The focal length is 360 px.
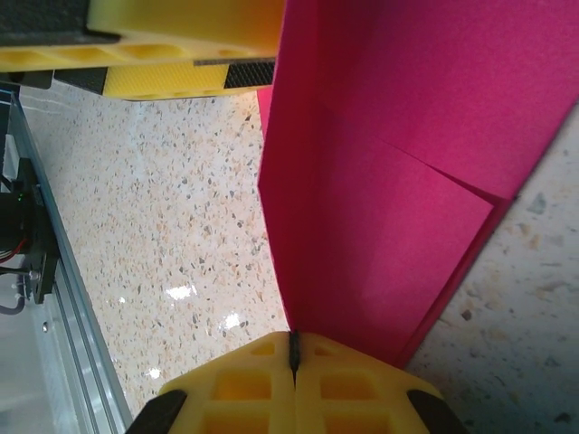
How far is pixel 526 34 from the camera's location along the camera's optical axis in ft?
0.212

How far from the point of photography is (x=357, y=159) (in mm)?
89

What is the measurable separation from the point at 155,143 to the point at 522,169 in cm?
16.5

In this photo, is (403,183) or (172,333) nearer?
(403,183)

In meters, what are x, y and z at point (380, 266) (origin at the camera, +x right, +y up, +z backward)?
(0.022, -0.011, -0.086)

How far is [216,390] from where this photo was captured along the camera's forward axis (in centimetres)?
6.6

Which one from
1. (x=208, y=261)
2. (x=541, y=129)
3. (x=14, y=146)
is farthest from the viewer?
(x=14, y=146)

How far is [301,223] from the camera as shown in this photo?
9.8 centimetres

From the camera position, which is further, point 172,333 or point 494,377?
point 172,333

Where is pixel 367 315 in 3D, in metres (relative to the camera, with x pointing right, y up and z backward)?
(0.019, -0.024, -0.090)

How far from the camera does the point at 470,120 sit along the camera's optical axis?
0.072 meters

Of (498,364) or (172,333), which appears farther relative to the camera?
(172,333)

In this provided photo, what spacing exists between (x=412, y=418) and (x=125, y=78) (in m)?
0.115

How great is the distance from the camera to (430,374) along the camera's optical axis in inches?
3.09

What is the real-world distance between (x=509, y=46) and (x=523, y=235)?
1.42 inches

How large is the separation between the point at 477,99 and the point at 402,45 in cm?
2.2

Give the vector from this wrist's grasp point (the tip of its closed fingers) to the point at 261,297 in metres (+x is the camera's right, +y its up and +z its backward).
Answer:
(-0.011, 0.009, -0.027)

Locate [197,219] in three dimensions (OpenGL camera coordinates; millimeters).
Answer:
(-39, 1, -150)

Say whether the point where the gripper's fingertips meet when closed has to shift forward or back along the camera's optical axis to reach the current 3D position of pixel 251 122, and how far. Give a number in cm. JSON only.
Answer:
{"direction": "forward", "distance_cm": 3.3}

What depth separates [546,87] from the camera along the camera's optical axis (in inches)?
2.49

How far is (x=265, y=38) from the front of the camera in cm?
6.4

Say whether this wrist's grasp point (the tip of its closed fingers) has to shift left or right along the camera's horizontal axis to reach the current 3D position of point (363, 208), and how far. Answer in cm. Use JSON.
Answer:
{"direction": "right", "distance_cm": 1.7}

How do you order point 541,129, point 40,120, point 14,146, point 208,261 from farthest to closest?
point 14,146 > point 40,120 > point 208,261 > point 541,129

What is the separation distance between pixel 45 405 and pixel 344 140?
0.410m

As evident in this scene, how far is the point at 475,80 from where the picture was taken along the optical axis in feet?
0.232

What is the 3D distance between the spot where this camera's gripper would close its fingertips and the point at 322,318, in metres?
0.012
